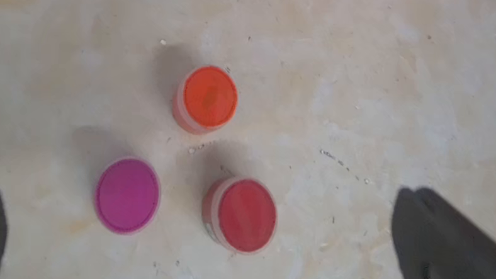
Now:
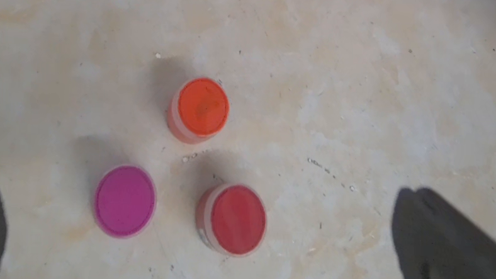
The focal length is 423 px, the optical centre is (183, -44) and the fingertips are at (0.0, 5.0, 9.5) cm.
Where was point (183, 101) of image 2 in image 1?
[189, 90]
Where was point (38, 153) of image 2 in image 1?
[37, 144]
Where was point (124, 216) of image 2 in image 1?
[127, 210]
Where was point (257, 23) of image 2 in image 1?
[267, 8]
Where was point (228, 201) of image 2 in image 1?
[236, 194]
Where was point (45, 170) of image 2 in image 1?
[45, 162]
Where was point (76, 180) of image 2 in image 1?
[77, 172]
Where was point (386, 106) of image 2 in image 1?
[403, 96]
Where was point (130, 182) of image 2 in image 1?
[133, 176]
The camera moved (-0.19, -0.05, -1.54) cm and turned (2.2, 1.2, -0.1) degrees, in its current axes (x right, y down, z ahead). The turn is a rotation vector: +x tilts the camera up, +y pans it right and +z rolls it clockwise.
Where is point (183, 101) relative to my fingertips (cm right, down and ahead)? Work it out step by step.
Same point in image 1: (189, 90)
Lens distortion: small
Without the rotation = (189, 90) rotated by (-2.2, -1.2, 0.1) degrees = (180, 108)
Disparity in y = 108 − 101 = 7 px, too small to triangulate
Depth by eye ≈ 24.2 cm
Right of the camera ≈ 0.0 cm
Down from the camera ≈ 7.7 cm
From the fingertips = (right, down, depth) − fingertips = (0.0, 7.7, 24.2) − (0.0, 5.0, 9.5) = (0.0, 2.7, 14.7) cm
Is that point where the fingertips would close? no
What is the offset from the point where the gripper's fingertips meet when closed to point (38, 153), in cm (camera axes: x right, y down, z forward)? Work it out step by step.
Same point in image 1: (37, 144)
Lens distortion: small
Without the rotation = (37, 144) rotated by (-2.2, -1.2, 0.1) degrees = (24, 165)
Disparity in x = 24 − 38 = -14 px
Pixels from centre = 24 − 183 = -159 px
Depth = (focal length × move right − pixels from centre × move ahead) / disparity = (423 × (-0.19) − (-159) × (-1.54)) / (-14) = (-80.37 − 244.86) / (-14) = -325.23 / (-14) = 23.2 cm
Right of the camera ≈ -8.0 cm
Down from the camera ≈ 10.1 cm
From the fingertips = (right, down, depth) − fingertips = (-8.0, 10.1, 23.2) − (0.0, 5.0, 9.5) = (-8.0, 5.1, 13.7) cm
Is that point where the fingertips would close? no
